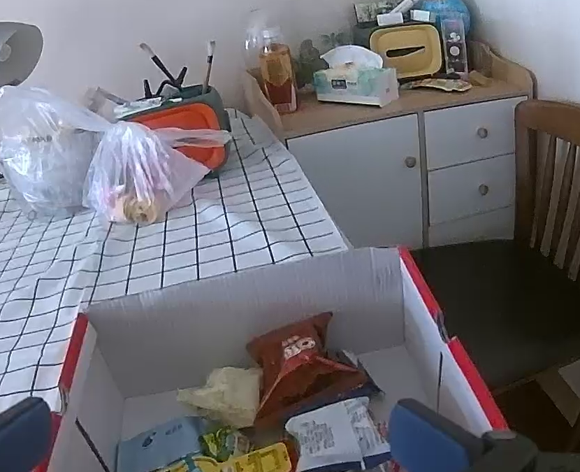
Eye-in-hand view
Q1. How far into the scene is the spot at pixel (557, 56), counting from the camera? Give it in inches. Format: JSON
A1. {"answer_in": 37.8}

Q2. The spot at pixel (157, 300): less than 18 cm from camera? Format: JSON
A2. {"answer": false}

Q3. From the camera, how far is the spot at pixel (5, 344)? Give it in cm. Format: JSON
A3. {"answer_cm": 56.1}

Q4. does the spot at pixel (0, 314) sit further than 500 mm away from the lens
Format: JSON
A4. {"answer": true}

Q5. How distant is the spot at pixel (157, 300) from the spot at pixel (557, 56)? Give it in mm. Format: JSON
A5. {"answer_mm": 979}

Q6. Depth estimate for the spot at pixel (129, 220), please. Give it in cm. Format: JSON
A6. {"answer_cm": 79.6}

